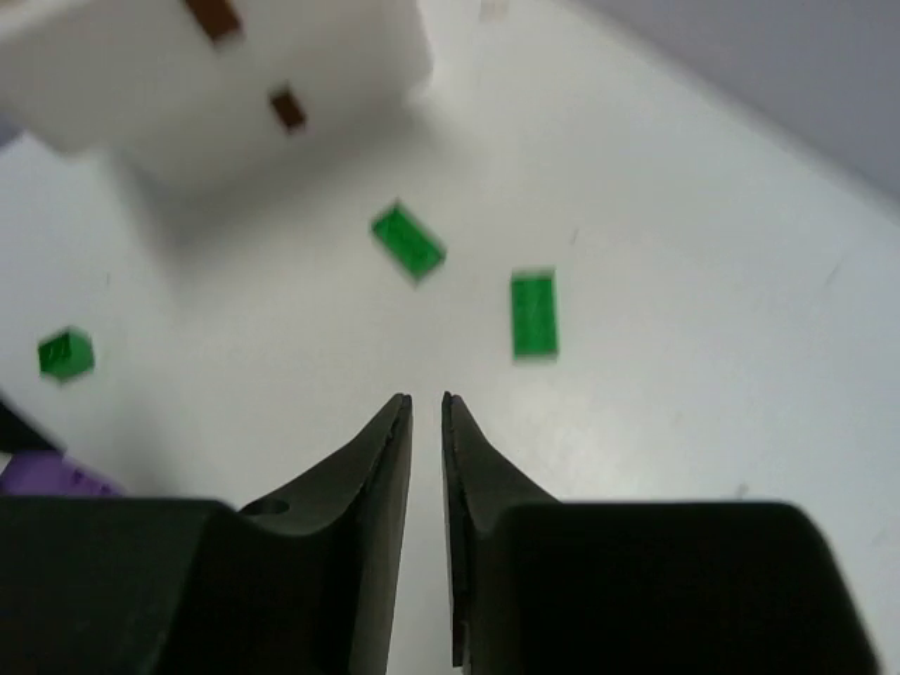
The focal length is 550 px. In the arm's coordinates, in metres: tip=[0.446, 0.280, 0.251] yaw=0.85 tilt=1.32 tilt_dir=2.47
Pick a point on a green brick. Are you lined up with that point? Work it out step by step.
Green brick: at (401, 232)
Going straight down, the gripper lands at: (503, 518)
Offset right in the picture ≈ -0.073 m
Offset up in the picture ≈ 0.215 m
Picture right, in the arm's axes = (cos(yaw), sin(yaw)) = (cos(0.85), sin(0.85)) = (0.660, 0.751)
Picture up, in the arm's axes = (-sin(yaw), cos(yaw)) = (-0.751, 0.660)
Move = offset right × picture right + offset up × picture up = -0.073 × (0.660, 0.751) + 0.215 × (-0.751, 0.660) = (-0.210, 0.087) m
Goal = tip + move = (0.446, 0.280) + (-0.210, 0.087) = (0.236, 0.367) m
Length of the move = √((-0.210)² + 0.087²) = 0.227 m
Lined up (within 0.02 m)? 0.227 ≥ 0.02, so no
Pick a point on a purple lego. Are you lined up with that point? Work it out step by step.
Purple lego: at (42, 471)
Going straight down, the gripper lands at: (503, 518)
Offset right in the picture ≈ -0.214 m
Offset up in the picture ≈ 0.005 m
Picture right, in the arm's axes = (cos(yaw), sin(yaw)) = (cos(0.85), sin(0.85)) = (0.660, 0.751)
Picture up, in the arm's axes = (-sin(yaw), cos(yaw)) = (-0.751, 0.660)
Move = offset right × picture right + offset up × picture up = -0.214 × (0.660, 0.751) + 0.005 × (-0.751, 0.660) = (-0.145, -0.157) m
Goal = tip + move = (0.446, 0.280) + (-0.145, -0.157) = (0.301, 0.123) m
Length of the move = √((-0.145)² + (-0.157)²) = 0.214 m
Lined up (within 0.02 m)? 0.214 ≥ 0.02, so no
